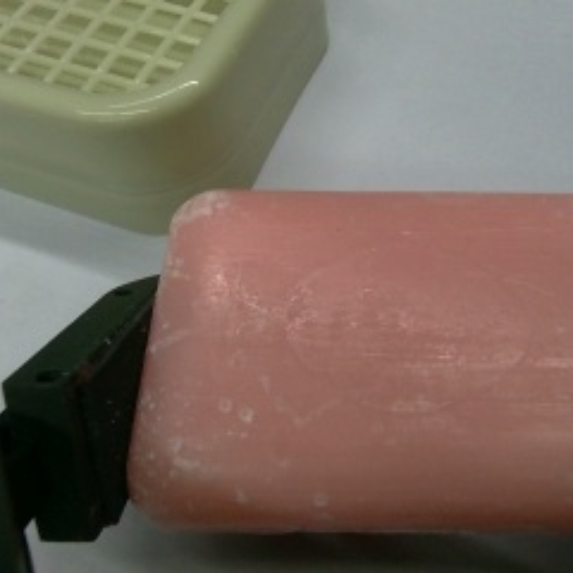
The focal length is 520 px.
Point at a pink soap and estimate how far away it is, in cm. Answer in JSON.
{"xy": [407, 380], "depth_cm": 6.4}
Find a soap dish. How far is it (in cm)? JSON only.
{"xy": [101, 103], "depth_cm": 9.0}
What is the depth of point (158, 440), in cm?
6.2
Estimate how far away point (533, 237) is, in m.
0.075
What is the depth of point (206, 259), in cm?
7.2
